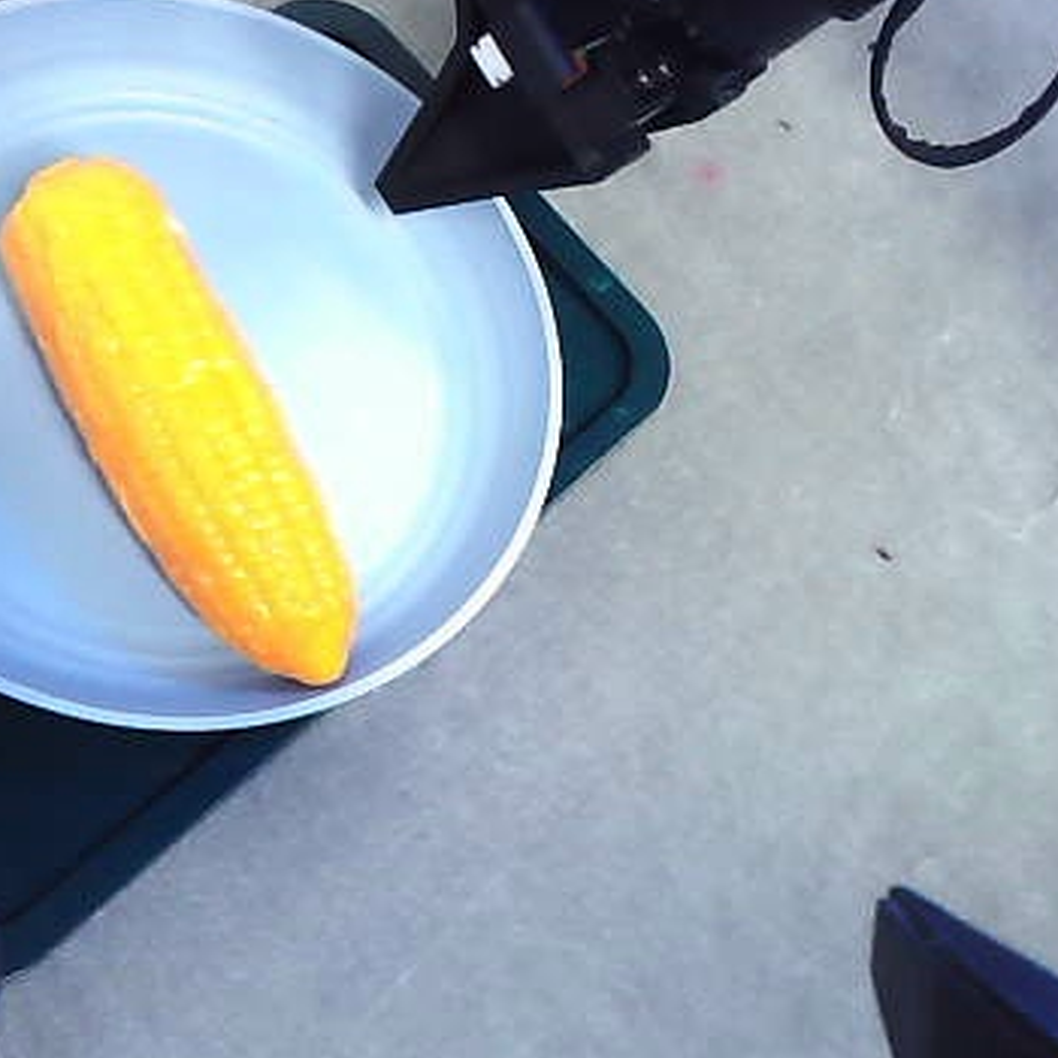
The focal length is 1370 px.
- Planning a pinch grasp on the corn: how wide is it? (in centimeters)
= 4.7
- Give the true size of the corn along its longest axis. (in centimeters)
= 14.5
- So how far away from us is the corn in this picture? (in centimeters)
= 32.5
